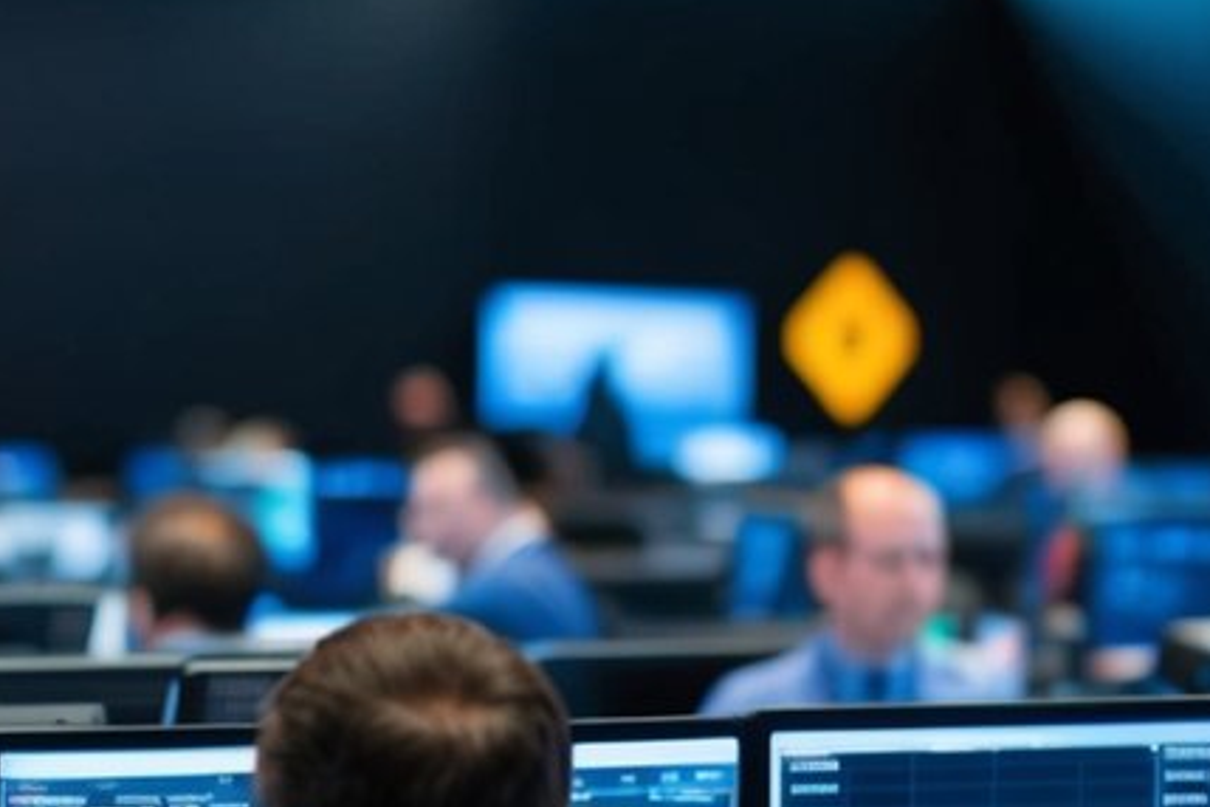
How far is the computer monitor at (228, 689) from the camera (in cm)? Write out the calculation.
Edge pixels: (177, 679), (287, 675)
Physical span ≈ 12.2 cm
Span in the image = √((287 - 177)² + (679 - 675)²) = 110 px
Focal length ≈ 3640 px
Distance from the camera = focal length · physical span / span in the image = 3640 · 12.2 / 110 = 403.7 cm
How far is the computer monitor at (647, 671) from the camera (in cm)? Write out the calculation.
Edge pixels: (538, 664), (799, 637)
Physical span ≈ 35.4 cm
Span in the image = √((799 - 538)² + (664 - 637)²) = 262 px
Distance from the camera = focal length · physical span / span in the image = 3640 · 35.4 / 262 = 491.8 cm
